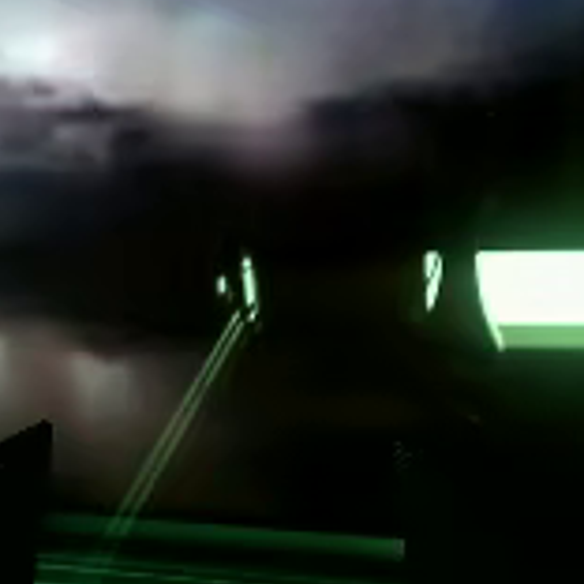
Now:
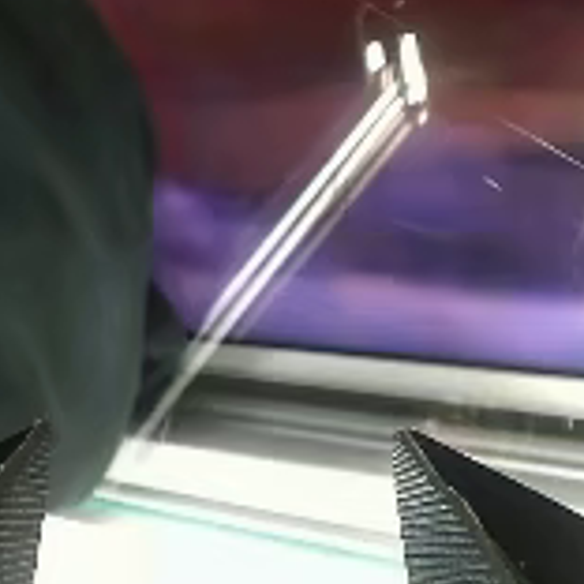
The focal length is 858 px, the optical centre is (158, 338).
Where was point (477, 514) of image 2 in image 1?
on the gripper
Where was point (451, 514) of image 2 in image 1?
on the gripper
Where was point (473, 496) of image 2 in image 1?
on the gripper
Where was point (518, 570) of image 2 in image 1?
on the gripper
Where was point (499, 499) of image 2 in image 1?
on the gripper
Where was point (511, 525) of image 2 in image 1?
on the gripper
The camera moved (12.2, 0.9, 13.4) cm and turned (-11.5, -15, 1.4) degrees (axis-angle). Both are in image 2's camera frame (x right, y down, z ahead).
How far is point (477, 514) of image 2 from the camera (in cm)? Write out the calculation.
Match in image 1: it moves with the camera, so can't triangulate
Estimated depth ≈ 14.2 cm
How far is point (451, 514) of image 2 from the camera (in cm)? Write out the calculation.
Match in image 1: it moves with the camera, so can't triangulate
Estimated depth ≈ 15.1 cm
